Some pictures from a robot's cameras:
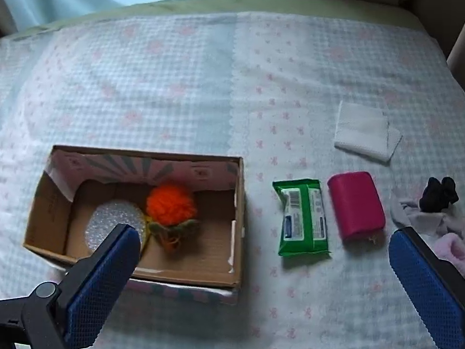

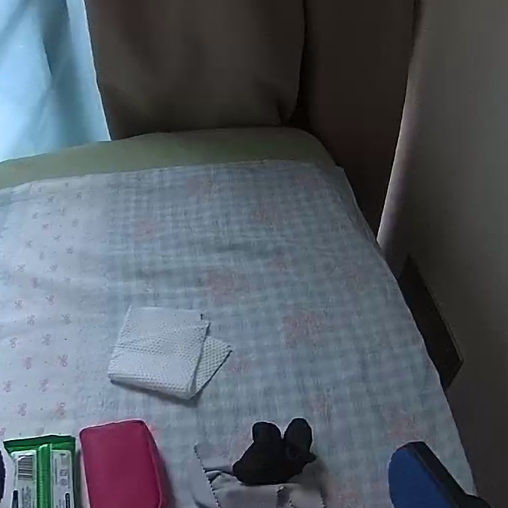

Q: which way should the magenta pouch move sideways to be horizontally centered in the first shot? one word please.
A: left
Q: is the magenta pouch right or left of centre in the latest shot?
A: left
